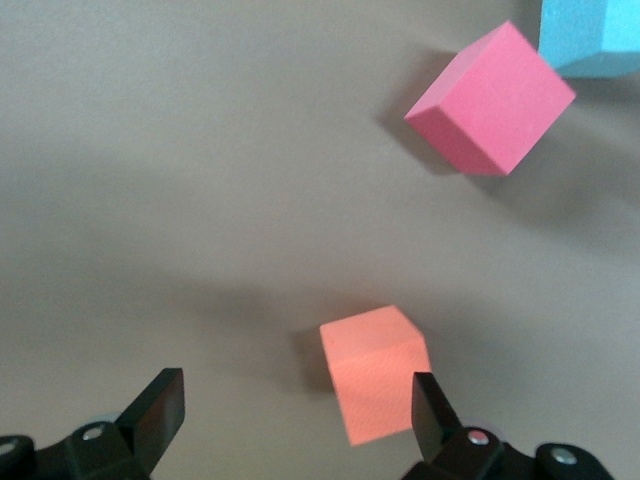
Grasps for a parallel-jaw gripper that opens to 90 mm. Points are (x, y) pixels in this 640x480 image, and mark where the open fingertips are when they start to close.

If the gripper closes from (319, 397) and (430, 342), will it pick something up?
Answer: Yes

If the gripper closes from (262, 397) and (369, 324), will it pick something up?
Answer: No

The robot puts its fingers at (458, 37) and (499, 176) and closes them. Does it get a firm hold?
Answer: Yes

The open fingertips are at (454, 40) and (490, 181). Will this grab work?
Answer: Yes

